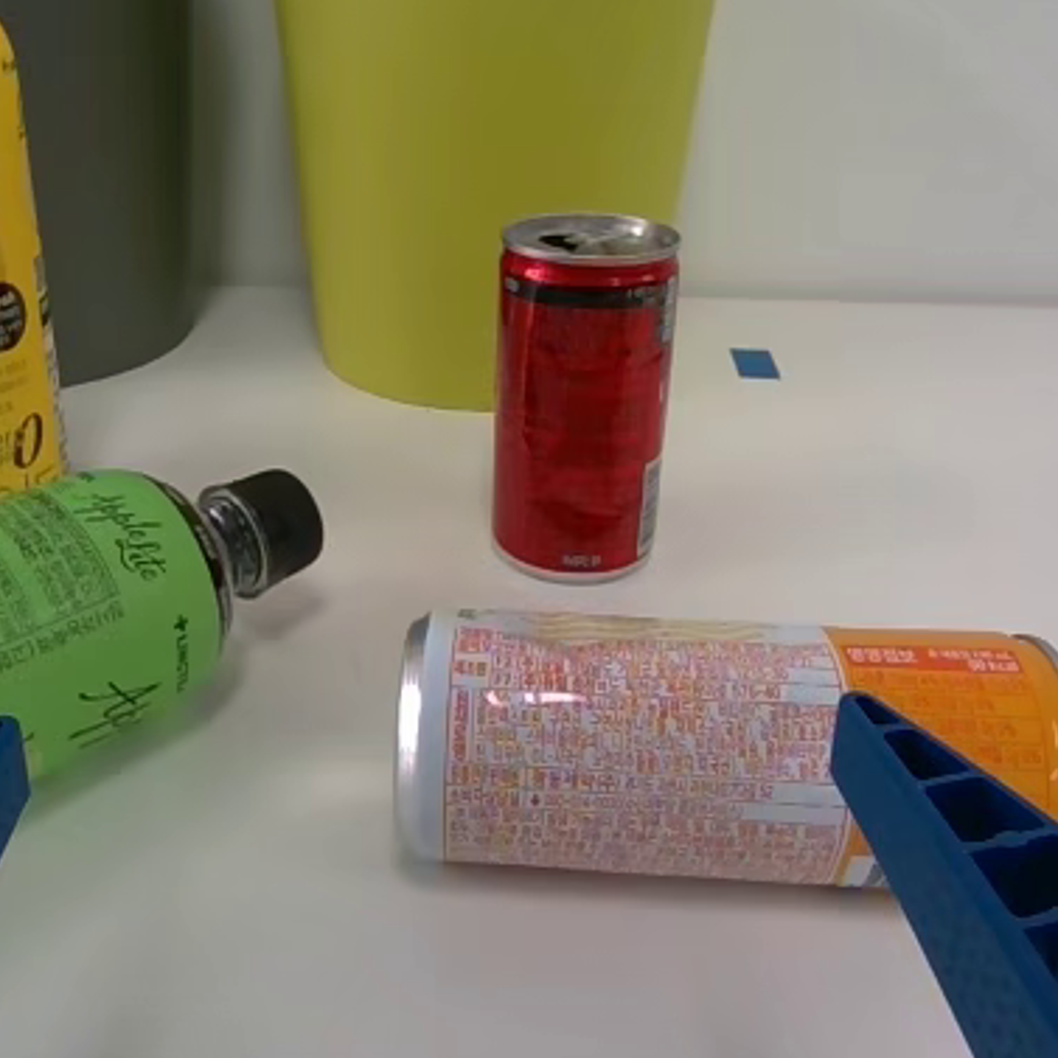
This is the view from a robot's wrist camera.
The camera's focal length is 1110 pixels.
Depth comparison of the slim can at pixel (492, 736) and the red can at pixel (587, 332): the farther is the red can.
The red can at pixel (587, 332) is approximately 2.0 inches in width.
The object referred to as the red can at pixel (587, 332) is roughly 4.4 inches long.
